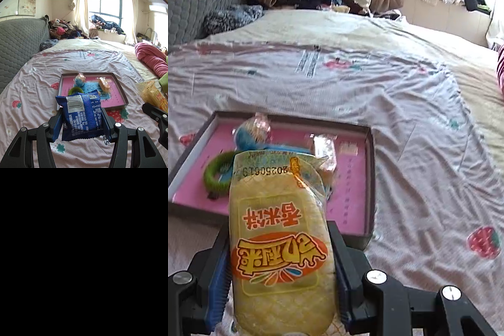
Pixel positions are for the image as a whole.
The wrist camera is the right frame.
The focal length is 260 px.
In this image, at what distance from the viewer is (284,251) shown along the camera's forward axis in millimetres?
90

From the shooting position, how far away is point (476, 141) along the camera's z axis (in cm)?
51.4

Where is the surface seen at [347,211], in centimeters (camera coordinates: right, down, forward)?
(1.7, 6.1, 36.3)

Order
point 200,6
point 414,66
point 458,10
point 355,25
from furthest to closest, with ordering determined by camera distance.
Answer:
point 458,10
point 355,25
point 200,6
point 414,66

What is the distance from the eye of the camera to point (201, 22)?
0.982 meters

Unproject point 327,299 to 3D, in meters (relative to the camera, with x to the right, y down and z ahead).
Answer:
(-0.001, 0.045, 0.080)

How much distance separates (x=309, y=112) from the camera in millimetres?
520

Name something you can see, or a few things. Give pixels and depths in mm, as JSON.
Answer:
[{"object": "yellow rice-cracker packet", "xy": [280, 246], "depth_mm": 91}]

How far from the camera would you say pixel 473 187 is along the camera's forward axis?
0.426 m

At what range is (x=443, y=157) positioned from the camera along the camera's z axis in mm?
465

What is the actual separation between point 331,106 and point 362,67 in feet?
0.866

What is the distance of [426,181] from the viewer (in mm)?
423

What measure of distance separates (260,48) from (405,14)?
2.166m

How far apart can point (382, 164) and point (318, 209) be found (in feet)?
1.148

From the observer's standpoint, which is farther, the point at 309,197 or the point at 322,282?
the point at 309,197

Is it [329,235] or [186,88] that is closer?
[329,235]

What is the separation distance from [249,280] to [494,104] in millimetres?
857

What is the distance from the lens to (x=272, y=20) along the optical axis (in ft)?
3.892
